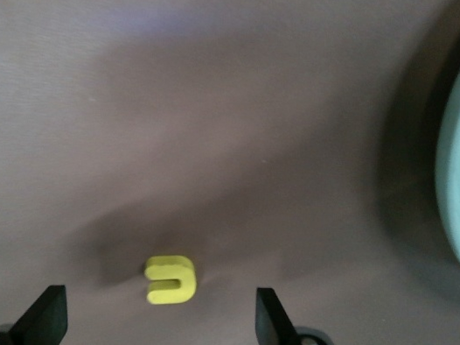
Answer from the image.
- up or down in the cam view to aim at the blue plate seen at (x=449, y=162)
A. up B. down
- A
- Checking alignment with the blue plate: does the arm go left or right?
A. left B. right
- B
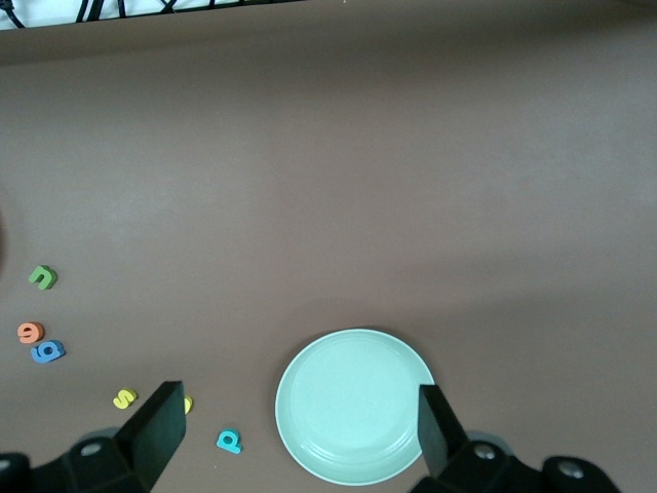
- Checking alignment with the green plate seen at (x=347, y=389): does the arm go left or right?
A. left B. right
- B
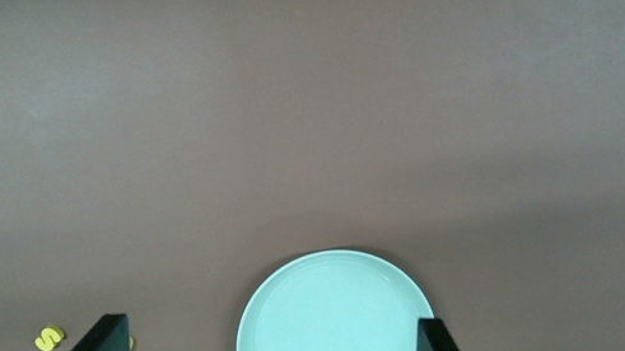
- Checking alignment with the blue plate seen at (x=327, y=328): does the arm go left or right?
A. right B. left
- A
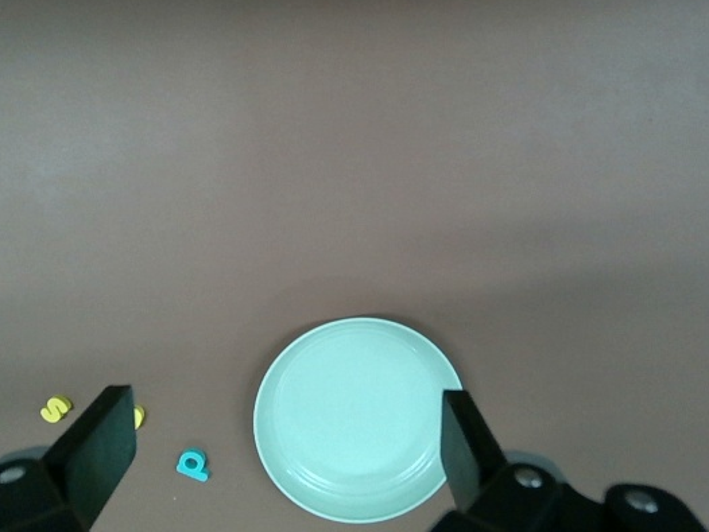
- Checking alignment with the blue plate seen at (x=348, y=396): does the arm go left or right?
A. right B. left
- A
